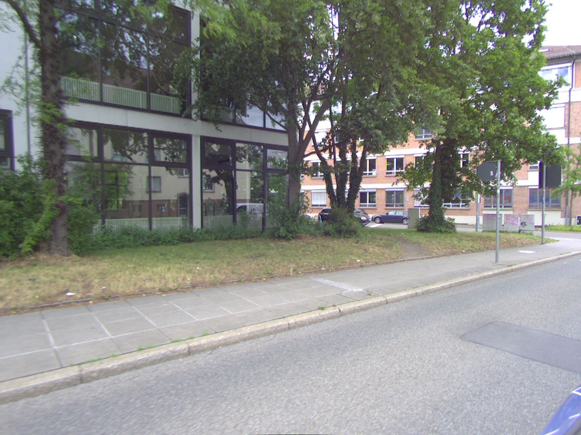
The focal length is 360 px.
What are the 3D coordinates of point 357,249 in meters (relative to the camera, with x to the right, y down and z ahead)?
(1.96, 0.90, 10.52)

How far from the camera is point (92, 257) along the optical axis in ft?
25.0

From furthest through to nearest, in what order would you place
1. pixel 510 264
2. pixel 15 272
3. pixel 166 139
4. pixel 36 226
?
pixel 166 139, pixel 510 264, pixel 36 226, pixel 15 272

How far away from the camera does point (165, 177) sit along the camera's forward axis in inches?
719

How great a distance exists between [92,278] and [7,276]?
1.26m

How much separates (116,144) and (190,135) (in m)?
3.83

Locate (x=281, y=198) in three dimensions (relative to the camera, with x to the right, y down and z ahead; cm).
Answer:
(-31, -64, 1249)

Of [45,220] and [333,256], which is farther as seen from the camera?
[333,256]

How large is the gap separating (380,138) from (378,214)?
90.4 feet

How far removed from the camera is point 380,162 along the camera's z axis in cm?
4160

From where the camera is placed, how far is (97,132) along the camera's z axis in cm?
1067

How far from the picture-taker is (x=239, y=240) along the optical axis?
12.0 metres

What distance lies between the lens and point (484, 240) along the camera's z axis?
15.1 meters

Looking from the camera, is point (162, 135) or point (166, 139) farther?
point (166, 139)

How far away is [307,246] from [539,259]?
7372 millimetres

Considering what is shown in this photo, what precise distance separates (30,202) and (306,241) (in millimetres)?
7264

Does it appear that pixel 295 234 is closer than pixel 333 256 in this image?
No

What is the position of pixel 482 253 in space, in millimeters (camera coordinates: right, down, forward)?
(6533, 1183, 12175)

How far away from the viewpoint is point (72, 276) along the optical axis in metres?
5.90

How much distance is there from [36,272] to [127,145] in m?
9.48

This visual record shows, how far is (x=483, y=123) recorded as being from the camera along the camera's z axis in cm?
1463

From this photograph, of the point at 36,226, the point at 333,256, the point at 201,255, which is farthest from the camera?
the point at 333,256

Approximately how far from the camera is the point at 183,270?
6.86 m
